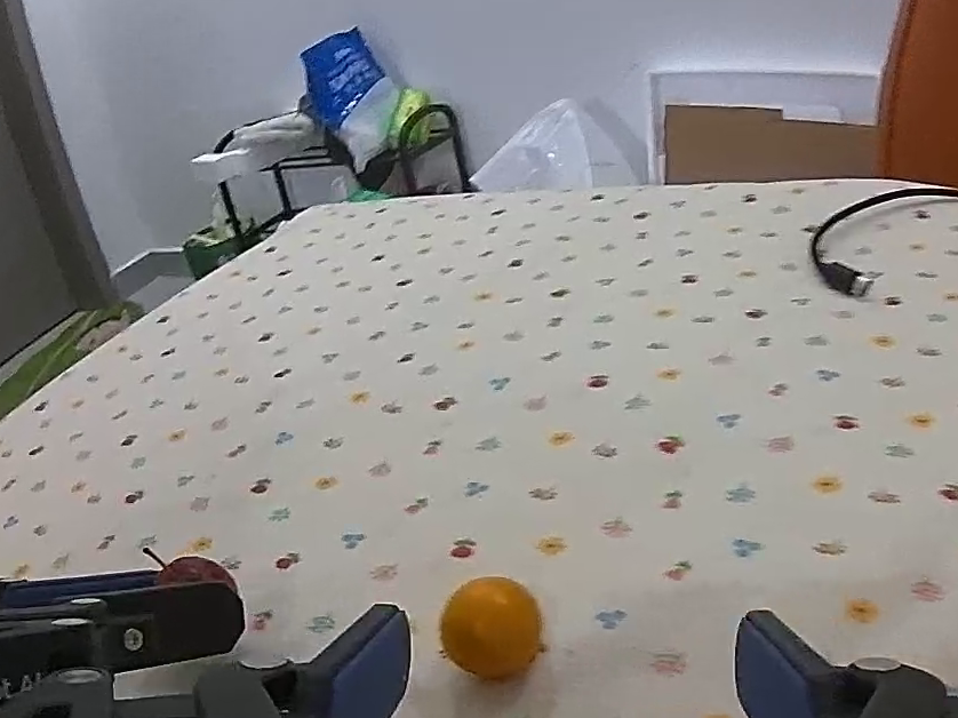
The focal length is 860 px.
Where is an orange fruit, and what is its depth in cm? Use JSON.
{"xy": [489, 624], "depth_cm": 19.2}
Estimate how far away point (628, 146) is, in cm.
170.8
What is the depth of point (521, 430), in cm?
28.8
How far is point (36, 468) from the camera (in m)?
0.320
